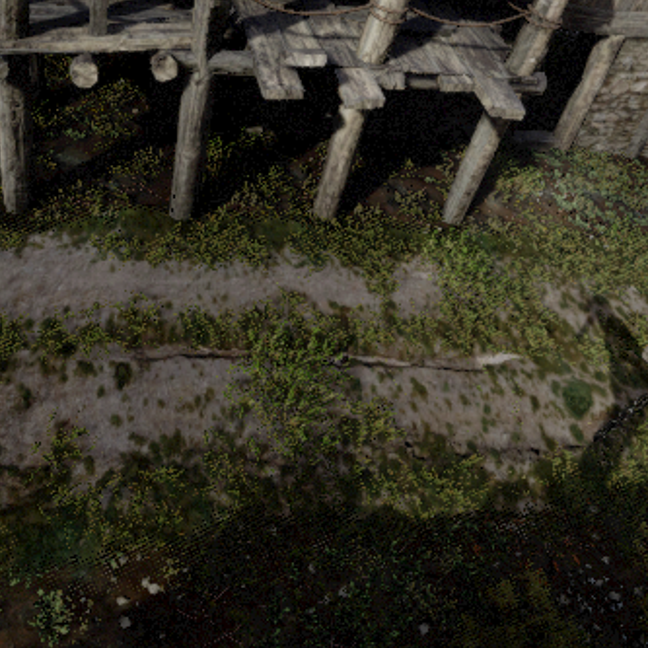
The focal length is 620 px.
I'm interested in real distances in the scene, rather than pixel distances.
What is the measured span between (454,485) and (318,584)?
2.05 metres

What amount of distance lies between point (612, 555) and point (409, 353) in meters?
3.31

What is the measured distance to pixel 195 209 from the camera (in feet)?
30.5

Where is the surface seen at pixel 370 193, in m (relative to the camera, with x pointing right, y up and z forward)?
(0.77, 2.32, 10.90)

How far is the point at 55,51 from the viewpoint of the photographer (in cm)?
701

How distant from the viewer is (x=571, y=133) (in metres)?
13.0

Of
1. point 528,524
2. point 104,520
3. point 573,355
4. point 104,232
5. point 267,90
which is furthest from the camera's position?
point 573,355

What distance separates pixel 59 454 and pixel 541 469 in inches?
227

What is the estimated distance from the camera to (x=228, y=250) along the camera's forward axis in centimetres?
904

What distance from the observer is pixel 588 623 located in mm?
7259

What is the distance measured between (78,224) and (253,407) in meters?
3.83

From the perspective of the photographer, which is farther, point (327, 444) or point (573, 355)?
point (573, 355)

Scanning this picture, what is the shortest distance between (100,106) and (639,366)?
982cm

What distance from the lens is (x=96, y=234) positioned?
28.3ft

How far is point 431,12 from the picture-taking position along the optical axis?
9.61 metres

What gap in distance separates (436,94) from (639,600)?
842 centimetres

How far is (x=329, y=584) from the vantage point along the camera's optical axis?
6.75m

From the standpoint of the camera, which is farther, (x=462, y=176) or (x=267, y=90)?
(x=462, y=176)

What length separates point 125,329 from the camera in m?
7.78

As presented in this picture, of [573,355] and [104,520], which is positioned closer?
[104,520]

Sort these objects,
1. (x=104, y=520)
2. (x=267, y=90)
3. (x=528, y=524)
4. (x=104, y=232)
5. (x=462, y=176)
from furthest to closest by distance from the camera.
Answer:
(x=462, y=176) → (x=104, y=232) → (x=528, y=524) → (x=267, y=90) → (x=104, y=520)

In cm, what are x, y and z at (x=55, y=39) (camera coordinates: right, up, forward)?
(-325, 343, 705)

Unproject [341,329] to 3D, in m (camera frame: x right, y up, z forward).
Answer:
(0.20, -0.05, 8.66)
